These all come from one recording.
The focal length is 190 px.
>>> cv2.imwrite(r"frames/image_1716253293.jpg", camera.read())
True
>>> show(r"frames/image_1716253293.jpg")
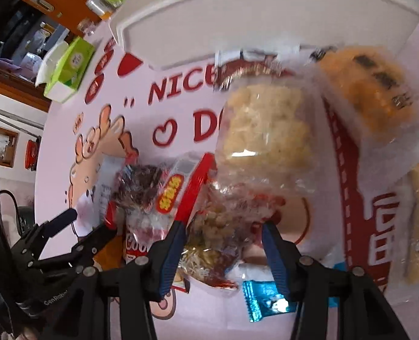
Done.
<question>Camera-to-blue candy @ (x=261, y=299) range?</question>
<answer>10cm</answer>
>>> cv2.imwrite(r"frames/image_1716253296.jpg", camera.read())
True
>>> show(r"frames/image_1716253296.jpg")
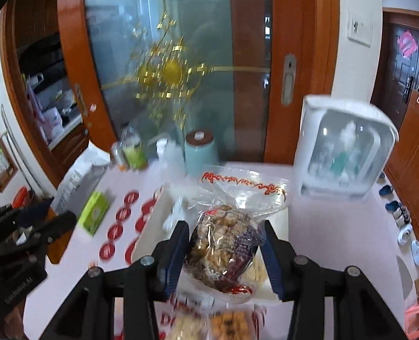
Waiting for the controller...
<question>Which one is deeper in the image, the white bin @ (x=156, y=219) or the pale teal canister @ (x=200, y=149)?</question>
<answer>the pale teal canister</answer>
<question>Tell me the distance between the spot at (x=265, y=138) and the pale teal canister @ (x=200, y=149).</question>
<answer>24cm</answer>
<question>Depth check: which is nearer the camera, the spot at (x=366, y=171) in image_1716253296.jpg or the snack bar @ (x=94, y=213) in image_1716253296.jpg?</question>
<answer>the spot at (x=366, y=171) in image_1716253296.jpg</answer>
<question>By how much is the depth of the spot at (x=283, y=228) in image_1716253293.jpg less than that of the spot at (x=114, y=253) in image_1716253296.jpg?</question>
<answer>30cm</answer>
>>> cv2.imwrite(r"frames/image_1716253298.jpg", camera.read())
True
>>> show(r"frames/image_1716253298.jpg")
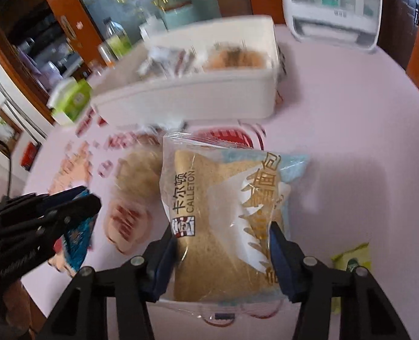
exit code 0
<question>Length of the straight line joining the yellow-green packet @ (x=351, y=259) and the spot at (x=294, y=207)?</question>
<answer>8cm</answer>
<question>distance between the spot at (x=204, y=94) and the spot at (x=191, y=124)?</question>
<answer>7cm</answer>
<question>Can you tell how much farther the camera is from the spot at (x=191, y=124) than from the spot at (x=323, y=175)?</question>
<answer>9cm</answer>
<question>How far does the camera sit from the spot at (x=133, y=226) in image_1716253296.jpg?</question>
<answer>49cm</answer>
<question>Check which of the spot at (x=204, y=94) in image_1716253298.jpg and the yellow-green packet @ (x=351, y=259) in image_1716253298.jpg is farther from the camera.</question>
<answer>the spot at (x=204, y=94) in image_1716253298.jpg</answer>
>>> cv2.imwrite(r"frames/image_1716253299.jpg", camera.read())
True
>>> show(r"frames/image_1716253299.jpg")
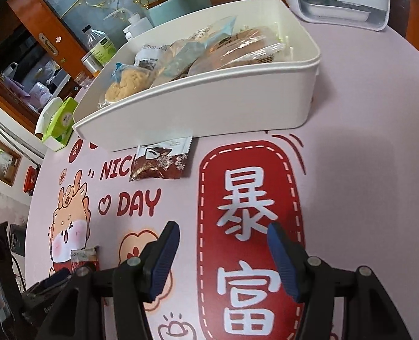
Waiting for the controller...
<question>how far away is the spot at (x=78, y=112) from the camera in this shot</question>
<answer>22cm</answer>
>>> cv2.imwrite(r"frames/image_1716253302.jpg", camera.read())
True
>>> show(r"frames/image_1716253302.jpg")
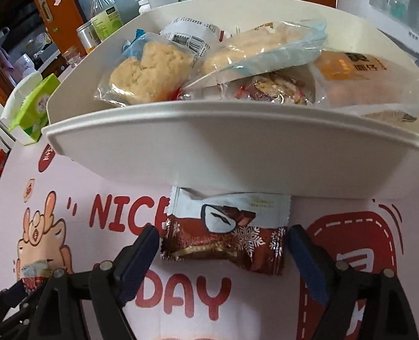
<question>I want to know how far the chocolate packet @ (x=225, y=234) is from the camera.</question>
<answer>10cm</answer>
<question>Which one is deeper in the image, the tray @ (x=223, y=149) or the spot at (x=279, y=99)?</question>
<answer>the spot at (x=279, y=99)</answer>
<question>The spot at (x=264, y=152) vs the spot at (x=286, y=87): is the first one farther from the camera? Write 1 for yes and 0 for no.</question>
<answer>0</answer>
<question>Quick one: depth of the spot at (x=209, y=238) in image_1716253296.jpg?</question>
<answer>10cm</answer>
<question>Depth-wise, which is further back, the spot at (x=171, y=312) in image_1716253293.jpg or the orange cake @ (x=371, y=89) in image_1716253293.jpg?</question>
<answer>the spot at (x=171, y=312) in image_1716253293.jpg</answer>
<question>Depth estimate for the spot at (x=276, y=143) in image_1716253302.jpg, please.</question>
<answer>6cm</answer>
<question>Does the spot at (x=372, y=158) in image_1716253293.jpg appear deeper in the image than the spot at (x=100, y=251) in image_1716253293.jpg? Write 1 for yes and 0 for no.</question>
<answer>0</answer>
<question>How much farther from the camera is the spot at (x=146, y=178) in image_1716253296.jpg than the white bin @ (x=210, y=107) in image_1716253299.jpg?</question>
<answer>49cm</answer>
